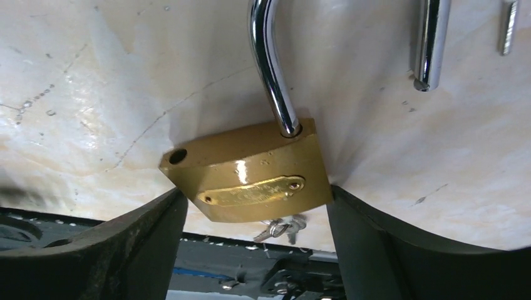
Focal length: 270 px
what sideways move puts the gripper in line with the brass padlock (mm)? Tell me briefly.
Answer: Close to 3 mm to the left.
